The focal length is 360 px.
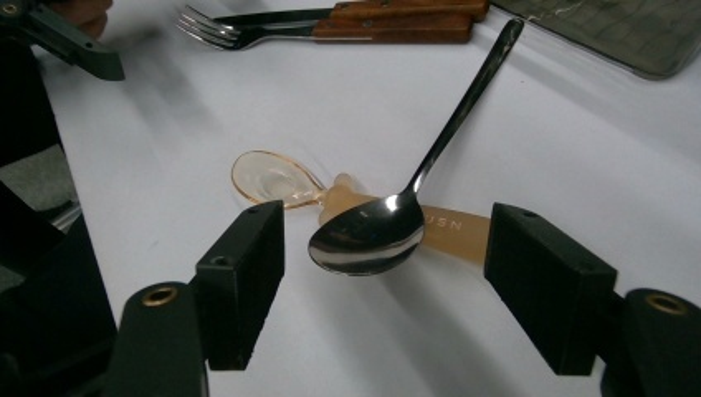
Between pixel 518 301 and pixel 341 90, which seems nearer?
pixel 518 301

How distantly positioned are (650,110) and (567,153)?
4.2 cm

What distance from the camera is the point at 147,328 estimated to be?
0.057 metres

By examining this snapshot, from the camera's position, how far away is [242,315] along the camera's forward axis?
69 millimetres

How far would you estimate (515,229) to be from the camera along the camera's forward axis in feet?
0.284

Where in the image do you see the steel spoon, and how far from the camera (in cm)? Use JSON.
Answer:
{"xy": [371, 237], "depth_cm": 12.4}

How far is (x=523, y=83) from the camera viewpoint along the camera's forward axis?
18.0cm

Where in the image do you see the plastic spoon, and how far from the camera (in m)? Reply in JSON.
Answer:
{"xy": [271, 177], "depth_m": 0.191}

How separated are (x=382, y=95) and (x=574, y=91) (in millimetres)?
94

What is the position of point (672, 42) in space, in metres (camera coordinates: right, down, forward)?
(0.137, -0.067, 0.153)

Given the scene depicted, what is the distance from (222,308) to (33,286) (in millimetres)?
310

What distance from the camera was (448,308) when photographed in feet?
0.454

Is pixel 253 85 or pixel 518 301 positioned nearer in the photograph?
pixel 518 301

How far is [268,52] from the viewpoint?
245mm

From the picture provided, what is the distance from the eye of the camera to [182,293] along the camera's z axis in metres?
0.065

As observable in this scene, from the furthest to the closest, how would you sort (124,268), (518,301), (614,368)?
(124,268) → (518,301) → (614,368)

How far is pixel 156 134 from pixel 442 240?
194mm

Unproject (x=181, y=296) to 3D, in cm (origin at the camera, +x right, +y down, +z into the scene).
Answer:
(-3.0, 1.8, 6.4)

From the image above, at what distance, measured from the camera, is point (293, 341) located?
0.480 feet
